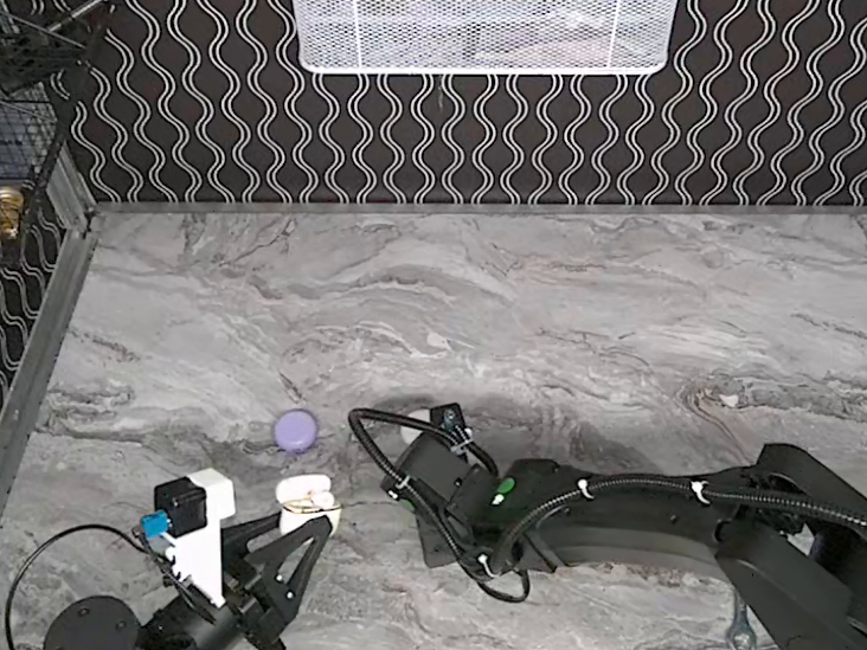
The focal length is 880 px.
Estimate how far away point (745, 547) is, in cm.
51.0
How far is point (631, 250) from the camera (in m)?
1.195
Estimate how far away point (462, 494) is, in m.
0.731
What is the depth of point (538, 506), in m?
0.661
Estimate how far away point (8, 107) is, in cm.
93.3
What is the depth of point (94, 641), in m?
0.553
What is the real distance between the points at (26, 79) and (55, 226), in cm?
33.4
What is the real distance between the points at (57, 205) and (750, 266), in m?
0.950
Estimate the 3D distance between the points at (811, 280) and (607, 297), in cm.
27.4
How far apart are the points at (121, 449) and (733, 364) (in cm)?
72.5
